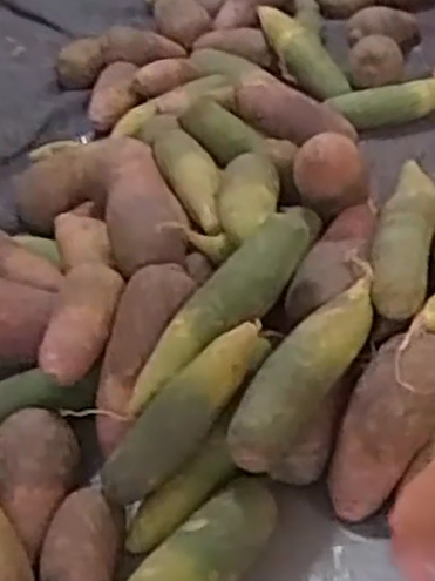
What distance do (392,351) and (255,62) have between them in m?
0.752

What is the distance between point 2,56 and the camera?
5.194 ft

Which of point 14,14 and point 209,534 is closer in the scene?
point 209,534

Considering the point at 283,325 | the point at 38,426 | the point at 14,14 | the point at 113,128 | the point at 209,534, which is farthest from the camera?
the point at 14,14

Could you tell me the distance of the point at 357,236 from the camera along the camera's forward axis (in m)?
0.897

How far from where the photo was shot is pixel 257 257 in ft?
2.586

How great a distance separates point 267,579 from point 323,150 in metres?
0.404

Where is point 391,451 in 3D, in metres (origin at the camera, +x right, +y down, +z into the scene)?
(0.142, 0.132, 0.740)

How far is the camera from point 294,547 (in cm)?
73.8

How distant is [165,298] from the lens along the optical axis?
0.818 metres

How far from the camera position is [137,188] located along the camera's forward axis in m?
0.915

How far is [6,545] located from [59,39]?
108.3 centimetres

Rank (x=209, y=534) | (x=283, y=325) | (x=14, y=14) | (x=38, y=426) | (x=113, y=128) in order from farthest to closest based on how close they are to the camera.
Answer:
(x=14, y=14) → (x=113, y=128) → (x=283, y=325) → (x=38, y=426) → (x=209, y=534)

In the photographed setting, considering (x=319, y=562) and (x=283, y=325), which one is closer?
(x=319, y=562)

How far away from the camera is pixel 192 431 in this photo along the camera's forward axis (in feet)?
2.352

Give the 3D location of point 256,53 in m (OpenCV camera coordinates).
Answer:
(0.060, -0.365, 1.401)

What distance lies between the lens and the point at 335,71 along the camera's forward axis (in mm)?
1323

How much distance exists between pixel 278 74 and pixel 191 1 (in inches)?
10.64

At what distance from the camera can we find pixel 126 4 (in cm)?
159.5

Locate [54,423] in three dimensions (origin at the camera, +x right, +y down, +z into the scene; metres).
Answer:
(-0.143, 0.116, 0.793)

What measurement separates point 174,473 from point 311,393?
0.427ft

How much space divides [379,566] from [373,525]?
0.035 m

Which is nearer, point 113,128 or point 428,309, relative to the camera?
point 428,309
